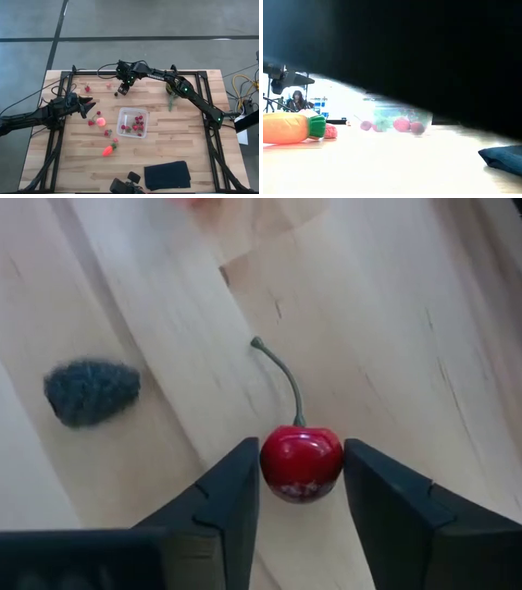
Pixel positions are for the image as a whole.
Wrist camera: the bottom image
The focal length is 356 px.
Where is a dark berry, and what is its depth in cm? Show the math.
Pixel: (92, 392)
Edges: (83, 358), (104, 420)
Apparent span = √((104 - 83)² + (420 - 358)²) = 65 px
Actual span ≈ 2.1 cm
Depth = focal length × actual span / apparent span = 356 × 2.1 / 65 = 11.5 cm
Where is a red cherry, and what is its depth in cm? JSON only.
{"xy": [300, 463], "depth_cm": 9.9}
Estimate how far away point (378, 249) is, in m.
0.136
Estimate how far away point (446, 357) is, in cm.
13.2
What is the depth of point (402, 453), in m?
0.132
